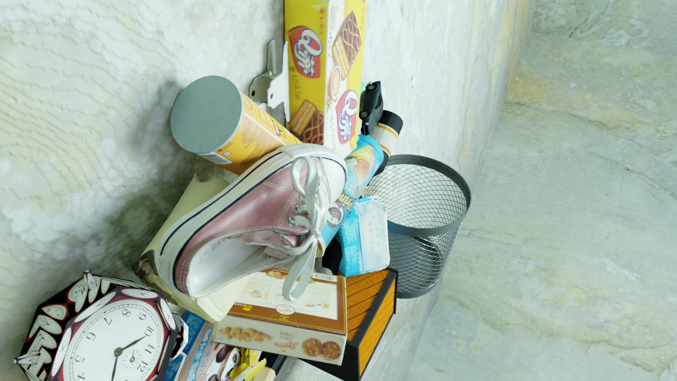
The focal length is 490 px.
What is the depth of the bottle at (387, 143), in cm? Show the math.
Edge pixels: (401, 118), (378, 170)
Physical span parallel to the image plane ≈ 10.7 cm
Apparent span = √((401 − 378)² + (170 − 118)²) = 57 px
Depth = focal length × physical span / apparent span = 490 × 10.7 / 57 = 92.0 cm
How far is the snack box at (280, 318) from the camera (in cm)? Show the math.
Edge pixels: (214, 325), (345, 348)
Physical span parallel to the image plane ≈ 16.0 cm
Apparent span = √((345 − 214)² + (348 − 325)²) = 133 px
Depth = focal length × physical span / apparent span = 490 × 16.0 / 133 = 58.9 cm
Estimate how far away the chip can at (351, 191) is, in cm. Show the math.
Edge pixels: (381, 148), (317, 253)
Physical span parallel to the image plane ≈ 19.8 cm
Apparent span = √((381 − 317)² + (253 − 148)²) = 123 px
Depth = focal length × physical span / apparent span = 490 × 19.8 / 123 = 78.9 cm
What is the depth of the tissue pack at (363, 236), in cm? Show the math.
Edge pixels: (364, 197), (364, 274)
Physical span parallel to the image plane ≈ 13.6 cm
Apparent span = 274 − 197 = 77 px
Depth = focal length × physical span / apparent span = 490 × 13.6 / 77 = 86.5 cm
